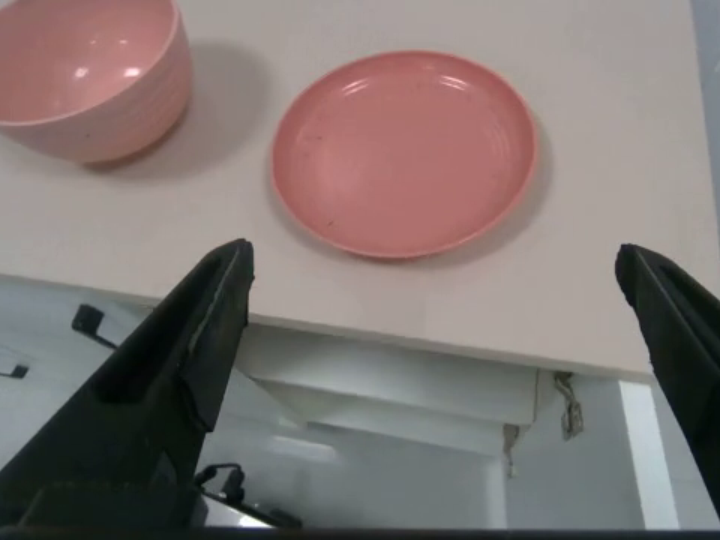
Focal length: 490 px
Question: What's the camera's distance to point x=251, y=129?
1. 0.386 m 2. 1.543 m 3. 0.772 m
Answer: 1

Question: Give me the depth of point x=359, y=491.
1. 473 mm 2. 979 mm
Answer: 2

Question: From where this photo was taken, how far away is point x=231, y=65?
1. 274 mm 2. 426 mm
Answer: 2

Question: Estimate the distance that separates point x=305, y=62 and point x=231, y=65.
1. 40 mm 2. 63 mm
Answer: 2

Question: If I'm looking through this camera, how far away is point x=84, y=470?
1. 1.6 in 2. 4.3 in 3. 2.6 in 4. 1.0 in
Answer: 3

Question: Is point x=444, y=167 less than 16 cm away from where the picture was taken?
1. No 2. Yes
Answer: 1

